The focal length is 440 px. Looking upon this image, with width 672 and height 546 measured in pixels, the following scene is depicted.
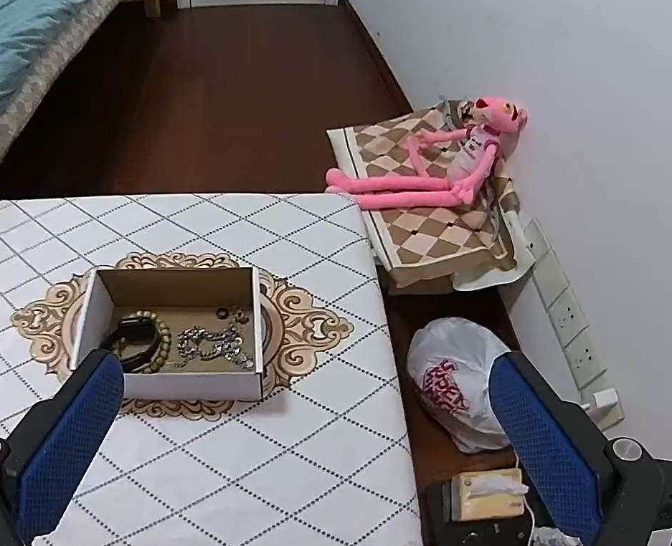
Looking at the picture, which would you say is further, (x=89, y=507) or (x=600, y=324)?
(x=600, y=324)

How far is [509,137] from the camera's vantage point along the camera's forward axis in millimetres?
881

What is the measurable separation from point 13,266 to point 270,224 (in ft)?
1.191

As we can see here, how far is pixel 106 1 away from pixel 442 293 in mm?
1420

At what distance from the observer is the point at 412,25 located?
4.400ft

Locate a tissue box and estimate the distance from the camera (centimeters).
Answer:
[488,497], 70.7 centimeters

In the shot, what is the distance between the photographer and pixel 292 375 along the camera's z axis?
45.6 centimetres

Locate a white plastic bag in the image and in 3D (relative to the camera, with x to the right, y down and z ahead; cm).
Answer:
(456,386), at (21.3, 20.3, 74.6)

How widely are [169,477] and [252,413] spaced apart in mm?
107

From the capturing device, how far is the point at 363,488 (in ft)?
1.283

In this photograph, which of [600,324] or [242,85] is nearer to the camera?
[600,324]

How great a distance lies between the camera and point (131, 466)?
14.59 inches

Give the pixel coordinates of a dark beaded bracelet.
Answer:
[140,339]

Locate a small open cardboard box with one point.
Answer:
(251, 318)

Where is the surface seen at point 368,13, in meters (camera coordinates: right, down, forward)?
(0.173, -1.207, 1.821)

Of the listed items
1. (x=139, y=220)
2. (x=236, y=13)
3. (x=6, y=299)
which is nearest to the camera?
(x=6, y=299)

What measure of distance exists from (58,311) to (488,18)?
104.6cm

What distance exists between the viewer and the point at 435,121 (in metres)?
1.057

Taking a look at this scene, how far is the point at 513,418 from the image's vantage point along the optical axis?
0.331 feet

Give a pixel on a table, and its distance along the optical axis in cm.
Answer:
(201, 494), 36.8 cm

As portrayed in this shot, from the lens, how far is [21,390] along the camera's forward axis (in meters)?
0.389

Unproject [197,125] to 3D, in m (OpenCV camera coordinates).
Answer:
(-0.476, -0.507, 1.414)
